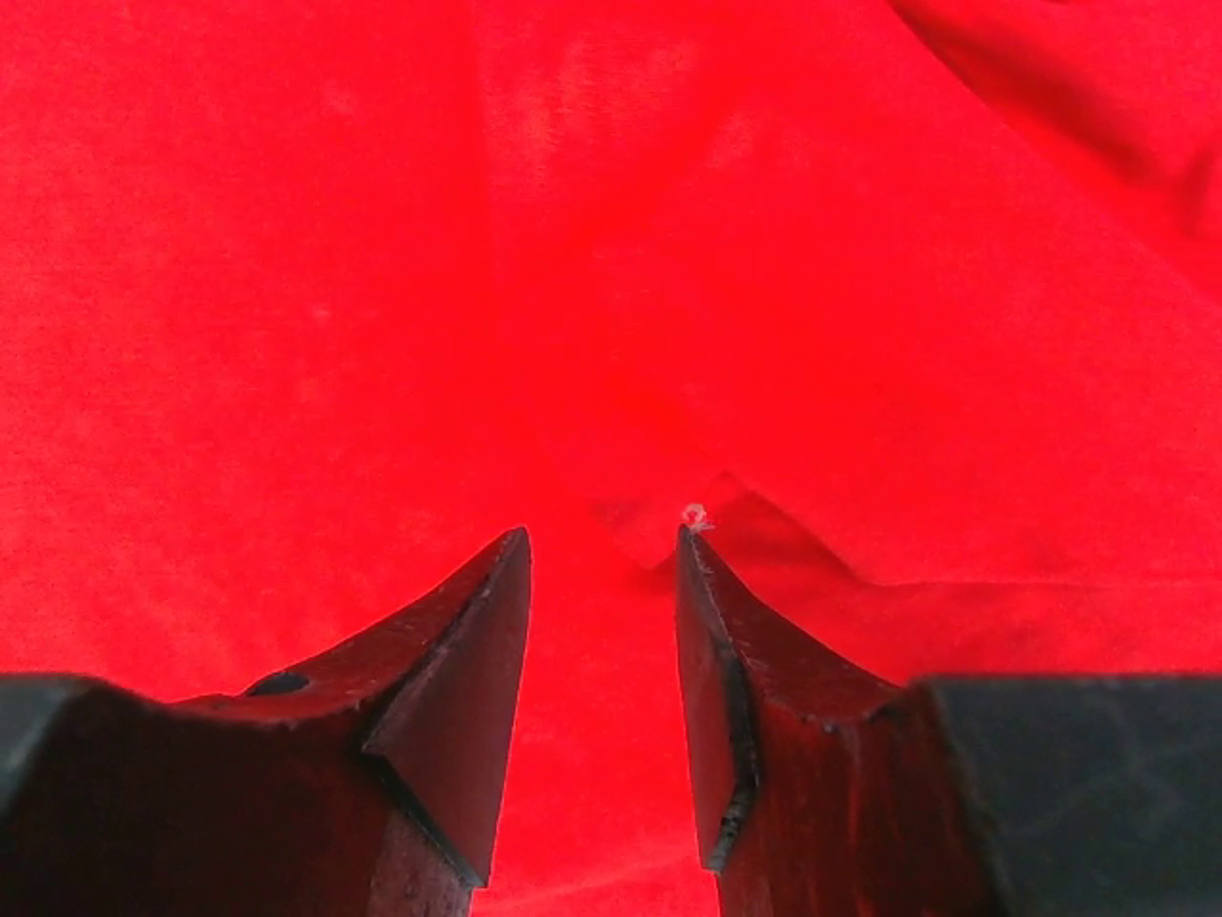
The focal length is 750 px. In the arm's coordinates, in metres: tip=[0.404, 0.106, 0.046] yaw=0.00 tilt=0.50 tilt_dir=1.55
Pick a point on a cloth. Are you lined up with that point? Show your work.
Cloth: at (379, 285)
Where the gripper would land: (603, 486)
Error right in the picture ≈ -0.047 m
Error up in the picture ≈ 0.047 m
Picture right, in the arm's axes = (cos(yaw), sin(yaw)) = (cos(0.00), sin(0.00)) = (1.000, 0.000)
Picture up, in the arm's axes = (-sin(yaw), cos(yaw)) = (0.000, 1.000)
Move = error right × picture right + error up × picture up = -0.047 × (1.000, 0.000) + 0.047 × (0.000, 1.000) = (-0.047, 0.047) m
Target = tip + move = (0.404, 0.106) + (-0.047, 0.047) = (0.357, 0.153) m
Length of the move = √((-0.047)² + 0.047²) = 0.066 m
Lined up (within 0.02 m)? 0.066 ≥ 0.02, so no
